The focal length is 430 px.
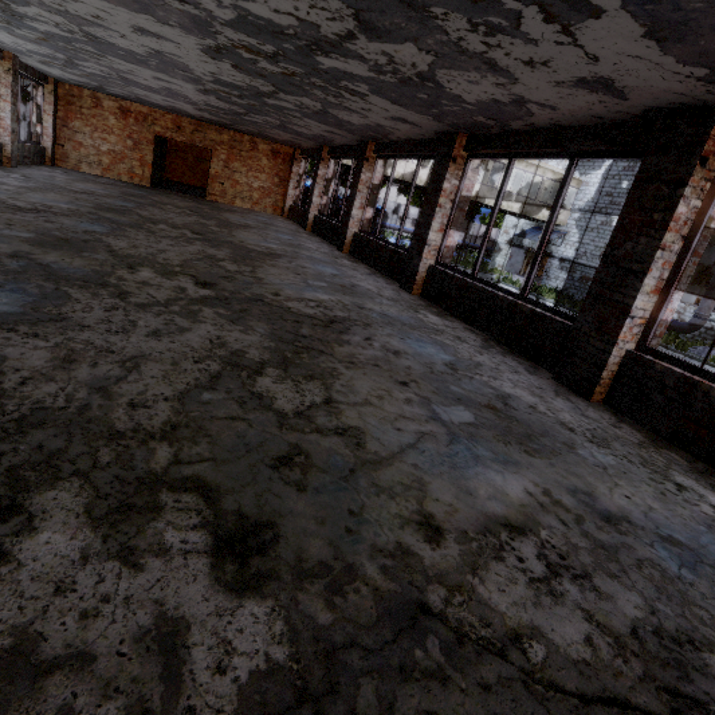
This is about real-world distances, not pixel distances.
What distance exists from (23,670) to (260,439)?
153 cm

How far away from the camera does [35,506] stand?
1.84 meters

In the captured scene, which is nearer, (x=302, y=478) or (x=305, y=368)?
(x=302, y=478)

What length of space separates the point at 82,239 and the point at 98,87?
504 inches

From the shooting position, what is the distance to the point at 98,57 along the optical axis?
8.99m

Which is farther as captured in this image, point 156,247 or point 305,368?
point 156,247

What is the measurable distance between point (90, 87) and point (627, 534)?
20773 millimetres

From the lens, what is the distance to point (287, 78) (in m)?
6.92

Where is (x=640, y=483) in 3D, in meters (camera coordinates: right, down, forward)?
(2.21, 0.97, 3.53)

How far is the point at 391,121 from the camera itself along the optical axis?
8.38 m

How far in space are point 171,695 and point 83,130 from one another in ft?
70.0

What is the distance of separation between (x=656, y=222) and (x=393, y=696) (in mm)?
5002

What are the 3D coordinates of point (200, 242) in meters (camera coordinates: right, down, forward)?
(-3.26, -2.40, 8.62)

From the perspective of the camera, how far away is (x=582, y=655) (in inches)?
75.5

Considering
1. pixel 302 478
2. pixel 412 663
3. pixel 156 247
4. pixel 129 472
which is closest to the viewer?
pixel 412 663

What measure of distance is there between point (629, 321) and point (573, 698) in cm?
414

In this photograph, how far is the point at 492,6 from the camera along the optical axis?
320 cm

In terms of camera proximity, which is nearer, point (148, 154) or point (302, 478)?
point (302, 478)

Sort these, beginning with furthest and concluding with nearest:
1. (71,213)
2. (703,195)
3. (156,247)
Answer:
(71,213)
(156,247)
(703,195)

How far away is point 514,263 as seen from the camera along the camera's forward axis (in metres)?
33.0

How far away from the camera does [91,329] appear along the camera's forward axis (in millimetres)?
3561

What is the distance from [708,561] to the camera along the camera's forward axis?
2.79 m

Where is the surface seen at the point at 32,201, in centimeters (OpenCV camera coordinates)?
(-657, -316, 824)
